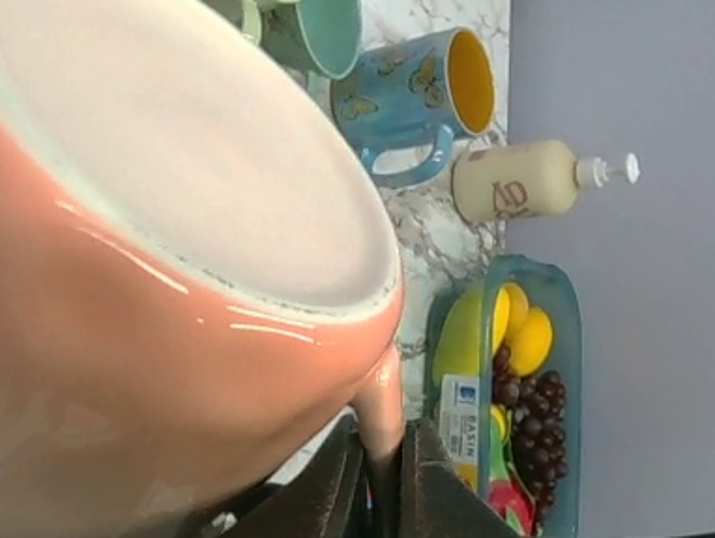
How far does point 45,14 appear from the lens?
0.354 ft

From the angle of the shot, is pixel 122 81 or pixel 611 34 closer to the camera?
pixel 122 81

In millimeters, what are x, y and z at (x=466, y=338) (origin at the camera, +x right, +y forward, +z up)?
(106, 701, -67)

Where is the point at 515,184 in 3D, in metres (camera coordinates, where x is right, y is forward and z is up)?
(0.163, 0.753, 0.085)

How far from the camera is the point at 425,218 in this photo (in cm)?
75.5

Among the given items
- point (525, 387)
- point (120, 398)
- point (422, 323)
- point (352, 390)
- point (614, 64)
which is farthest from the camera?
point (614, 64)

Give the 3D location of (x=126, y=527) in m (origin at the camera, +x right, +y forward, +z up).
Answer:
(-0.032, 0.103, -0.036)

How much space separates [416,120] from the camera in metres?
0.60

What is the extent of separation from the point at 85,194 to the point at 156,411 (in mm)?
27

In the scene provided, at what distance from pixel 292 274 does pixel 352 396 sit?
23 mm

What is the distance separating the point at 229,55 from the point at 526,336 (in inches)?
28.53

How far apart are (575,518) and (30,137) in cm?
86.6

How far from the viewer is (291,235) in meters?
0.11

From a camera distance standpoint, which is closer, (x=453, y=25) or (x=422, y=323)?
(x=422, y=323)

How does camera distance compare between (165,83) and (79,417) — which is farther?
(165,83)

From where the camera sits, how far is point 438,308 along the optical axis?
2.511 ft

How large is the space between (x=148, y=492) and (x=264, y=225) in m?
0.04

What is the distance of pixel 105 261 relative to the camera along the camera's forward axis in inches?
3.36

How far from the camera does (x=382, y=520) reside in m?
0.12

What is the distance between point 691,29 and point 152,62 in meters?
0.88

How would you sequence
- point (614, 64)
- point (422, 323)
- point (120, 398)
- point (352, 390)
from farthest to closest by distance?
point (614, 64), point (422, 323), point (352, 390), point (120, 398)

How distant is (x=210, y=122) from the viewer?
4.71 inches

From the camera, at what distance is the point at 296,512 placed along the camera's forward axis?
92 millimetres
